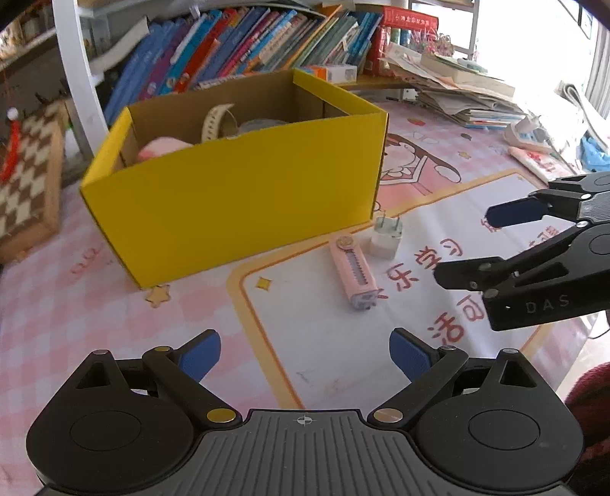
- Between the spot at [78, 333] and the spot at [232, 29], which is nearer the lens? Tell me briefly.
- It looks like the spot at [78, 333] is nearer.
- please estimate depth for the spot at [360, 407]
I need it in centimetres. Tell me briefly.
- About 17.0 cm.
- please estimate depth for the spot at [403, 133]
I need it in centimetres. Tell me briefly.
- 44.1 cm from the camera.
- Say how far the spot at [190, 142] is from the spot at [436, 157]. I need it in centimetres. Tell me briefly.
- My estimate is 36.5 cm.
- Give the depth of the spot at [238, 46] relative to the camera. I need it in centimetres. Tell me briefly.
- Close to 42.8 cm.
